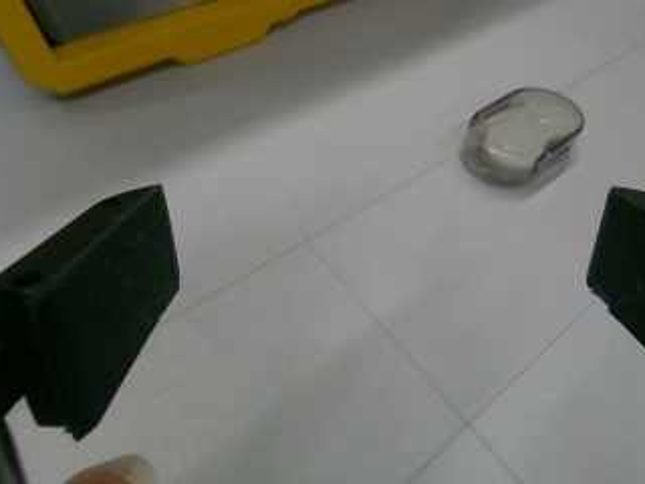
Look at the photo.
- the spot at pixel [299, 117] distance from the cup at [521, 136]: 11cm
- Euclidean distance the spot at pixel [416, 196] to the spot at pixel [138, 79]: 17cm
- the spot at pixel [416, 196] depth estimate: 20cm
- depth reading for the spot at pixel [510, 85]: 25cm
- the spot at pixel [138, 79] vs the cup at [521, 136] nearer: the cup at [521, 136]
